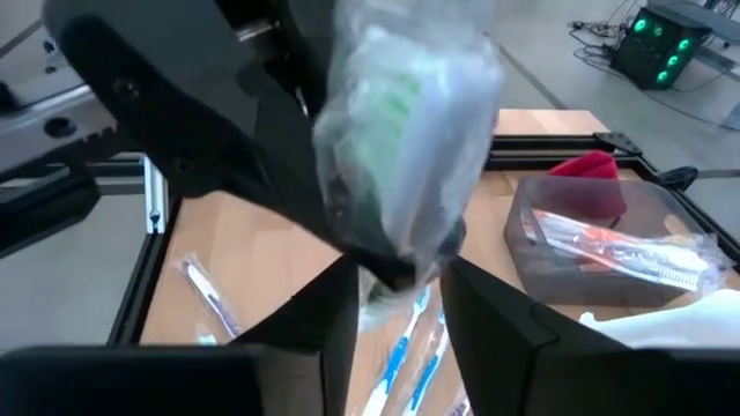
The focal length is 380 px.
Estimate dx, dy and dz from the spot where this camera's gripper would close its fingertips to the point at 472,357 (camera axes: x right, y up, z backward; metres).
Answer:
(0.013, -0.016, 0.025)

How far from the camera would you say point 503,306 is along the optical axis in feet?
0.240

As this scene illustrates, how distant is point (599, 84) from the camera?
9.727 feet

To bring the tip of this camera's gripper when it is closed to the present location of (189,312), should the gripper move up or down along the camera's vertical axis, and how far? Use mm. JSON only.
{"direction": "down", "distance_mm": 90}

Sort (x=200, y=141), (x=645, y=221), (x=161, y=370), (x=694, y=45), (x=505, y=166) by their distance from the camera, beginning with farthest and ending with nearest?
1. (x=694, y=45)
2. (x=505, y=166)
3. (x=645, y=221)
4. (x=200, y=141)
5. (x=161, y=370)

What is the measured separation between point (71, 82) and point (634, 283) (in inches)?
18.88

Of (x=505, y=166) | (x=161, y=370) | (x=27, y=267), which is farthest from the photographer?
(x=27, y=267)

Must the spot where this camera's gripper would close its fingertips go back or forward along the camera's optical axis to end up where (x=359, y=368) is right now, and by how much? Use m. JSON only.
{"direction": "forward", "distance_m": 0.246}

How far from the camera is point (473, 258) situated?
466mm

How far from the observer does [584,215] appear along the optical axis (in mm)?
525

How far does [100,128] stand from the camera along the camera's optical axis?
0.327ft

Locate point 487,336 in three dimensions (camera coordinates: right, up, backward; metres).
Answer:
(0.024, -0.027, -0.076)

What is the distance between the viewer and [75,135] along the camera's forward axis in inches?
3.85

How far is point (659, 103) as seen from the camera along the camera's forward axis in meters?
2.825

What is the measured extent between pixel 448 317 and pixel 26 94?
122mm

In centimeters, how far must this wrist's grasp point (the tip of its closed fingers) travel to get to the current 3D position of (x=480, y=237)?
40.7

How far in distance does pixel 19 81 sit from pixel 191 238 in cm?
38.0

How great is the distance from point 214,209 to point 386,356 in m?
0.286

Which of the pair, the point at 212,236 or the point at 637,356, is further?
the point at 212,236

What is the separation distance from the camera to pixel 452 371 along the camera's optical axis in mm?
360

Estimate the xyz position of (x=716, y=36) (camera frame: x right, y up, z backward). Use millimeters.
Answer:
(2590, 1261, -2782)

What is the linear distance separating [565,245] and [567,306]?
0.070m

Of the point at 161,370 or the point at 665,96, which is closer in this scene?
the point at 161,370

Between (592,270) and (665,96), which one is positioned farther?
(665,96)

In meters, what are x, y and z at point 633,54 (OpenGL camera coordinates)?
(2.200, 1.255, -3.093)

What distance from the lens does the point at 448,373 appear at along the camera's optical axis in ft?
1.174

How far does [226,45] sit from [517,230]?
0.437 metres
